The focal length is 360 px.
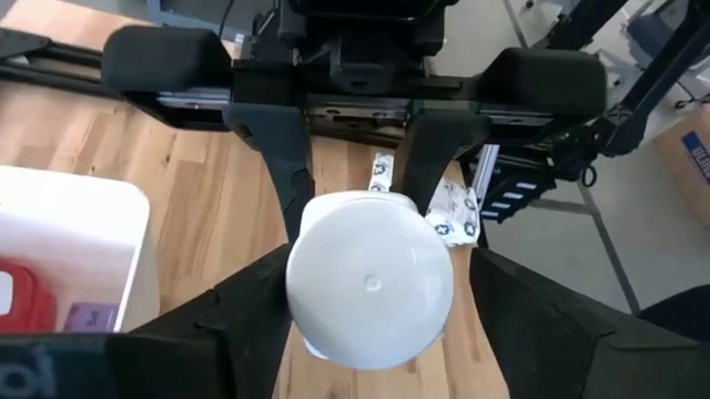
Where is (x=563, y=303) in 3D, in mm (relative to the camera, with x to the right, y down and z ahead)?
(41, 20, 71)

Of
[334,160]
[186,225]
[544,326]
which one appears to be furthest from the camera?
[334,160]

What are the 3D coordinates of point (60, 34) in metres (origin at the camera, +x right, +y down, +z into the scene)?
(-0.456, -0.258, 0.546)

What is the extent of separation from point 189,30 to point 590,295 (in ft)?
6.67

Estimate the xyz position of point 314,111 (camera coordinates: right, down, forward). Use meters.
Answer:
(-0.018, -0.039, 0.155)

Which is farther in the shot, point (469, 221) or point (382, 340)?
point (469, 221)

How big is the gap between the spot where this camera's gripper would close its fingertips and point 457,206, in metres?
0.48

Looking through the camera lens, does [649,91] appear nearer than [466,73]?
Yes

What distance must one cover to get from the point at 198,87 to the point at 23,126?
0.50 meters

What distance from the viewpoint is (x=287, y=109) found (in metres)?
0.13

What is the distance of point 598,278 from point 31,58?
7.144 ft

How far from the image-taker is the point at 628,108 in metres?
0.60

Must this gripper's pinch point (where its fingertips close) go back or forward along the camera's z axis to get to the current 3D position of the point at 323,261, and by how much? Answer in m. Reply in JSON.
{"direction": "back", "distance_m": 0.021}

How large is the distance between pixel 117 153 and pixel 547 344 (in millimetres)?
560

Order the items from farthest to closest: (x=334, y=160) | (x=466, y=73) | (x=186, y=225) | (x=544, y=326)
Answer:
1. (x=466, y=73)
2. (x=334, y=160)
3. (x=186, y=225)
4. (x=544, y=326)

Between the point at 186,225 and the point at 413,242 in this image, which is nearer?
the point at 413,242

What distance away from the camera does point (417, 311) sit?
0.09 m

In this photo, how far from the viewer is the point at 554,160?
29.60 inches

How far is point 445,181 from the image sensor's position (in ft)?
1.99

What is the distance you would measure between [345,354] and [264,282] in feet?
0.09

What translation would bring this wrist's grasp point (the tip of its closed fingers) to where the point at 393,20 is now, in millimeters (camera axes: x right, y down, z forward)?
(2, -83, 16)

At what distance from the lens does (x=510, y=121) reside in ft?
0.49

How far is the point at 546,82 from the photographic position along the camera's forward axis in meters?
0.13

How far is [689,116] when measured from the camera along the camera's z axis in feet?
8.08

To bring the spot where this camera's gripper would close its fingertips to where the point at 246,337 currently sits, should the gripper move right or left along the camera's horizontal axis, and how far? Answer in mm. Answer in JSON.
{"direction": "left", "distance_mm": 31}

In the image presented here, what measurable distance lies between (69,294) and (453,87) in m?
0.42

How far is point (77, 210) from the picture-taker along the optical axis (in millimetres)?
270
